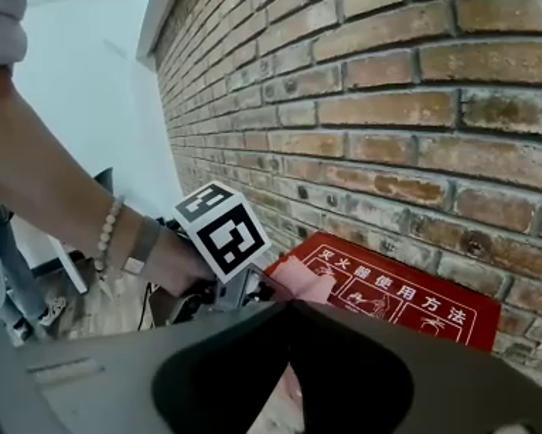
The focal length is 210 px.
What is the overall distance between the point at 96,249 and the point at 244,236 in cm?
13.3

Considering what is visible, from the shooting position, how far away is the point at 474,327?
19.0 cm

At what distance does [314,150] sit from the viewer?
0.42 m

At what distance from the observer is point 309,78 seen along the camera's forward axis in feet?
1.17

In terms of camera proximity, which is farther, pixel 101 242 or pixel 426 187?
pixel 426 187

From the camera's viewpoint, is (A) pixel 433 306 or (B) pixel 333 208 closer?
(A) pixel 433 306

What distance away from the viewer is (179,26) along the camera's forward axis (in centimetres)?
77.6

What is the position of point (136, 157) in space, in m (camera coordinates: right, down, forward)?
(-1.072, -0.452, 1.526)

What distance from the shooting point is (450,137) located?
0.21 m

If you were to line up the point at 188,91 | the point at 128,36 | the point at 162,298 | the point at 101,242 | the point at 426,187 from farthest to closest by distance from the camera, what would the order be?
the point at 128,36
the point at 188,91
the point at 426,187
the point at 162,298
the point at 101,242

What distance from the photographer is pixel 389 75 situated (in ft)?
0.79

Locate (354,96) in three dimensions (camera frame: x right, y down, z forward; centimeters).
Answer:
(13.5, -19.7, 30.2)

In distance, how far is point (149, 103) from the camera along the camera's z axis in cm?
144.6

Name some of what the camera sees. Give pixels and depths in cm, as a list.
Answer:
- cloth (300, 280): 31.7 cm
- box (411, 300): 25.9 cm

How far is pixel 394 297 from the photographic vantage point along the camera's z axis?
271mm

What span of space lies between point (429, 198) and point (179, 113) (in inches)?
51.20

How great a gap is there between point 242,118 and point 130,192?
1447 millimetres

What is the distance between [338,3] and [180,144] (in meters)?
1.29
